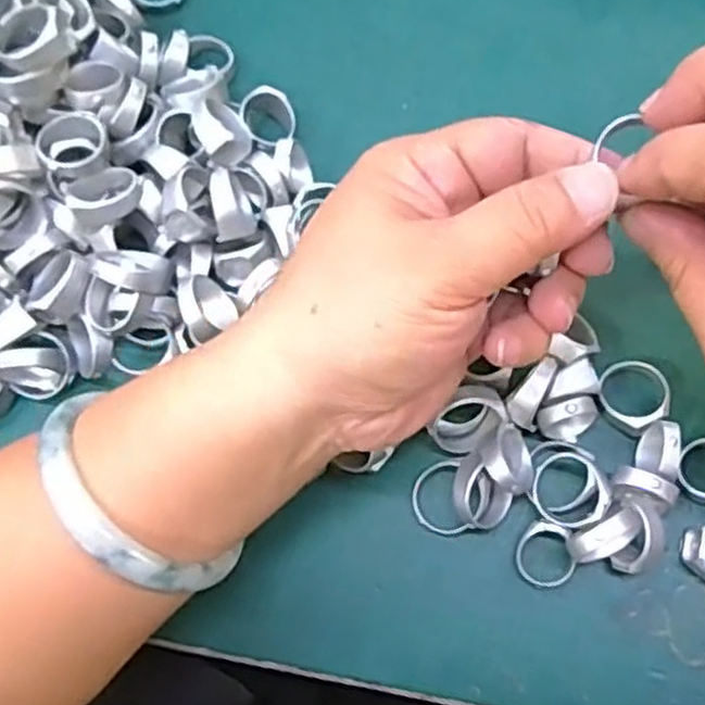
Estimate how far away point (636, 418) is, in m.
0.284
